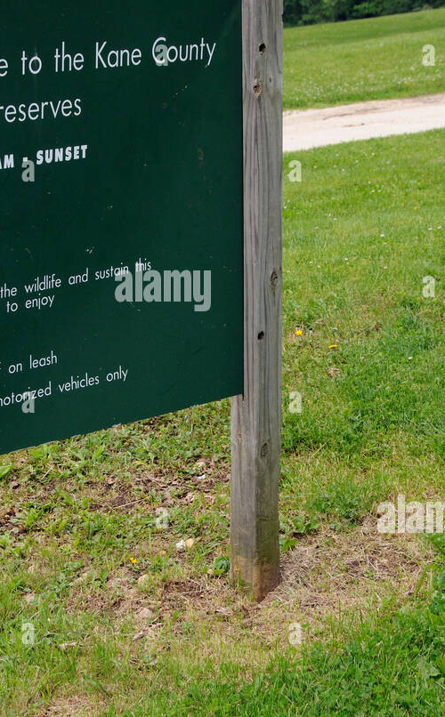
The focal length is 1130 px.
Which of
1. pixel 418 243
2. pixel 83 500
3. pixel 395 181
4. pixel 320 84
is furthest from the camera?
pixel 320 84

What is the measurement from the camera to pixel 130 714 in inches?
131

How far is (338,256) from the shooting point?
762 centimetres

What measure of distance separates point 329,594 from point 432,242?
4154 millimetres

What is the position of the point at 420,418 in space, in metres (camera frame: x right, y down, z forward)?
(0.89, 0.27, 5.15)

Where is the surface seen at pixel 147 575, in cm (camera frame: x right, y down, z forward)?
(-28, 81, 424)

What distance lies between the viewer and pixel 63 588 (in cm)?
417

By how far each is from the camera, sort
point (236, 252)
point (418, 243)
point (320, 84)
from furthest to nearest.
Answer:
point (320, 84) → point (418, 243) → point (236, 252)

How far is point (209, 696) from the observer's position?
3.38m

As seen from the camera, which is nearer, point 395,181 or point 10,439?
point 10,439

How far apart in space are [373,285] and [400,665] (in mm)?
3679

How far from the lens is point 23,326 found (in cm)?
332

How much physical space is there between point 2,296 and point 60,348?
0.27m

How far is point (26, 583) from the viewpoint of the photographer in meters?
4.23

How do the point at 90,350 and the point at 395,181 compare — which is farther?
the point at 395,181

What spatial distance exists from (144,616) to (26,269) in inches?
54.8

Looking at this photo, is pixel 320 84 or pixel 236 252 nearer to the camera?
pixel 236 252

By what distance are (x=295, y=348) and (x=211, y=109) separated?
2578 millimetres

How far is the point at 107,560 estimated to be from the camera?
14.2ft

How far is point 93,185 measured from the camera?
3407 mm

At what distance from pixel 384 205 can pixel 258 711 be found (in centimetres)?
660

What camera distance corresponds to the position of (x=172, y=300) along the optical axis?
12.2 ft

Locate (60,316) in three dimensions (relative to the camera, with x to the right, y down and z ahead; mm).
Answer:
(-490, -128, 3400)
